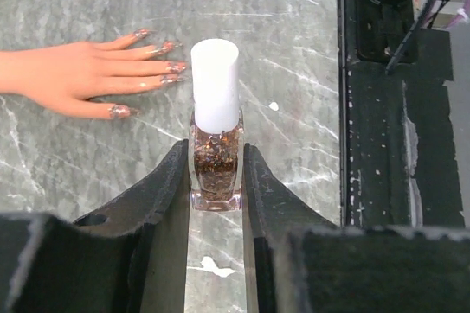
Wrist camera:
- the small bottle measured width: 1.8 centimetres.
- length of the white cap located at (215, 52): 3.2 centimetres.
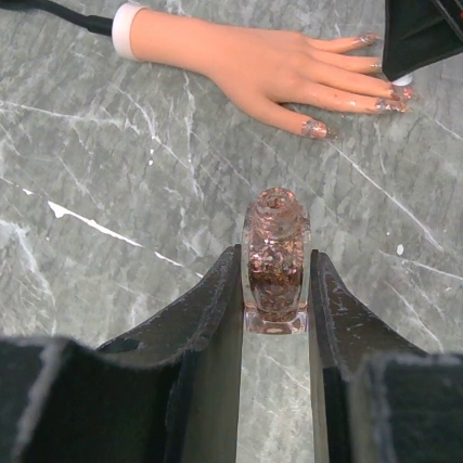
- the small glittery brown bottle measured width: 1.9 centimetres.
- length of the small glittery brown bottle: 4.6 centimetres.
